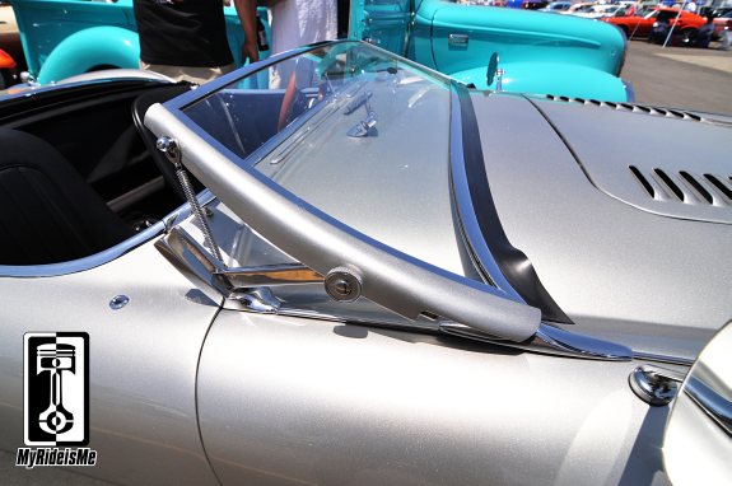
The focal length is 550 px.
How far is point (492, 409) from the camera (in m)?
0.711
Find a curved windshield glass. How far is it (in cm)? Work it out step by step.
Position in the image: (349, 141)
Edges: (234, 80), (451, 200)
Size in pixels = √((451 − 234)² + (200 − 80)²) = 248 px
Physical size ≈ 52.9 cm
Depth = focal length × physical size / size in pixels = 550 × 52.9 / 248 = 117.3 cm
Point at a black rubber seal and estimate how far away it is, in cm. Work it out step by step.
Position in the image: (492, 220)
Edges: (453, 83), (545, 319)
Size in pixels = √((545 − 453)² + (319 − 83)²) = 253 px
Physical size ≈ 39.8 cm
Depth = focal length × physical size / size in pixels = 550 × 39.8 / 253 = 86.5 cm
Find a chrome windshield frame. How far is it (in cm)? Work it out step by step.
Position in the image: (336, 236)
Edges: (149, 113), (523, 339)
Size in pixels = √((523 − 149)² + (339 − 113)²) = 437 px
Physical size ≈ 55.5 cm
Depth = focal length × physical size / size in pixels = 550 × 55.5 / 437 = 69.9 cm
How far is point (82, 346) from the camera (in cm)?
83.5
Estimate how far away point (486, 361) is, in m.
0.742
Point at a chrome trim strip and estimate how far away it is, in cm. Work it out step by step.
Position in the image: (467, 206)
Edges: (452, 87), (508, 298)
Size in pixels = √((508 − 452)² + (298 − 87)²) = 218 px
Physical size ≈ 35.2 cm
Depth = focal length × physical size / size in pixels = 550 × 35.2 / 218 = 88.8 cm
